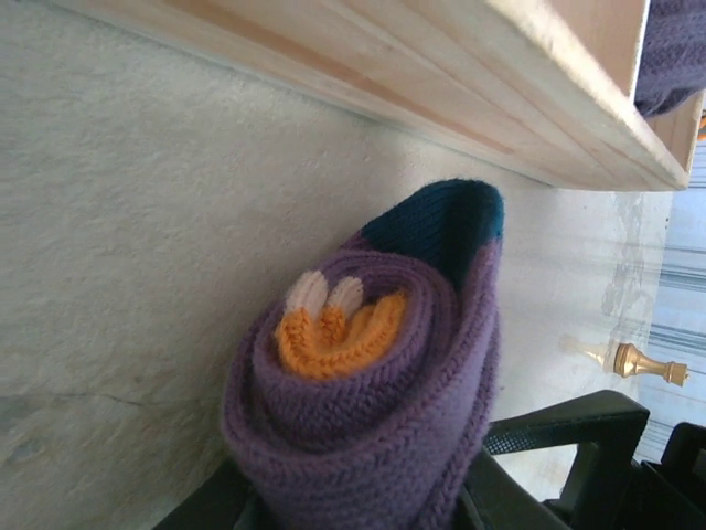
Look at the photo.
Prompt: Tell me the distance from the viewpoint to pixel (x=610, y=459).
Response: Approximately 5.4 inches.

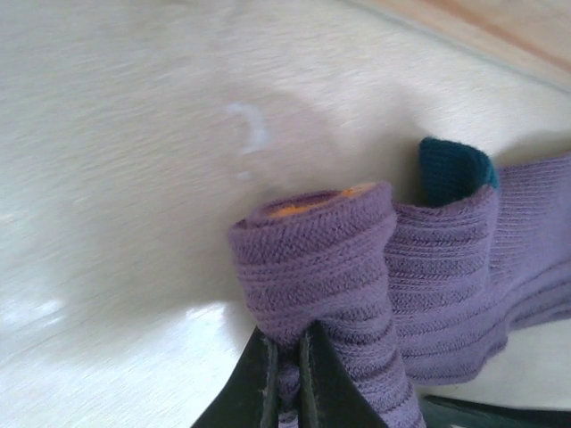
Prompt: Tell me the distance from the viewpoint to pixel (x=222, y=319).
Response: Approximately 4.3 inches.

